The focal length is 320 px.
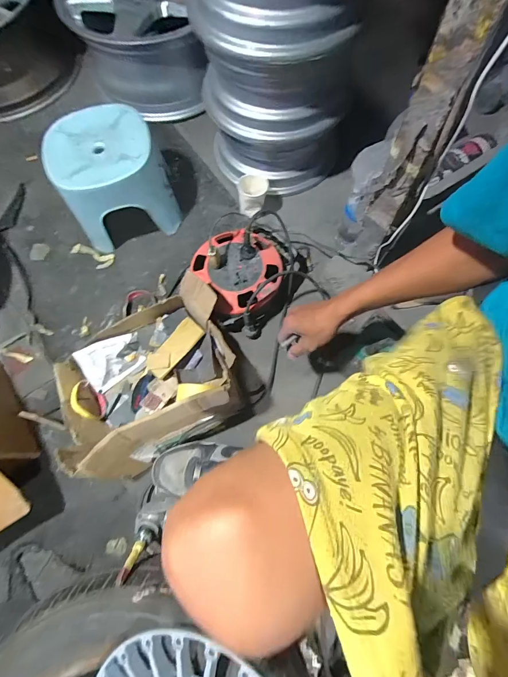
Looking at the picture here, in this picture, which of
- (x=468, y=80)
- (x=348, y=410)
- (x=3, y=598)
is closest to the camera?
(x=348, y=410)

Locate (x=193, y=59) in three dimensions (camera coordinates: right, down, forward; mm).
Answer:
(-160, -738, 846)

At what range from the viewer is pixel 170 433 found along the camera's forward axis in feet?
1.977

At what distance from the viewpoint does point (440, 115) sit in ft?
1.183

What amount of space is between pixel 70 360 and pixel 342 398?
2.033 feet

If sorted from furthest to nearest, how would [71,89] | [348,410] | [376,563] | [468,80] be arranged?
[71,89] → [468,80] → [348,410] → [376,563]

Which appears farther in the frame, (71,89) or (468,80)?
(71,89)

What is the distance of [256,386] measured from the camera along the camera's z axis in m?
0.702

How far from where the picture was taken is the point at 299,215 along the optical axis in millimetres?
835

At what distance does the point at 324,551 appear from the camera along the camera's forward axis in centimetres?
16.9

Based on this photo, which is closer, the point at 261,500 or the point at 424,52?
the point at 261,500

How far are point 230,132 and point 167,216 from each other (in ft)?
0.802

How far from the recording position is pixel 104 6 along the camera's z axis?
0.840 meters

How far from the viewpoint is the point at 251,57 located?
569 mm

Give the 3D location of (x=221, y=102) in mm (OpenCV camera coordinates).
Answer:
(-74, -529, 716)

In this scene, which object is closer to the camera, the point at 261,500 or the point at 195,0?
the point at 261,500

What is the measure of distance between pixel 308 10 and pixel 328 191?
0.399m

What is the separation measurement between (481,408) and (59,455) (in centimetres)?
60.8

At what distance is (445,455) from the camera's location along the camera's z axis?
0.801 feet

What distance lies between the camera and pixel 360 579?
164mm

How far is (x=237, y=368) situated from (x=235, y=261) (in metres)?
0.237

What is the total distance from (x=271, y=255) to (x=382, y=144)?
28.6cm

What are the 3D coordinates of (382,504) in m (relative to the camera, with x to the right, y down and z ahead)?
(0.077, 0.099, 0.190)
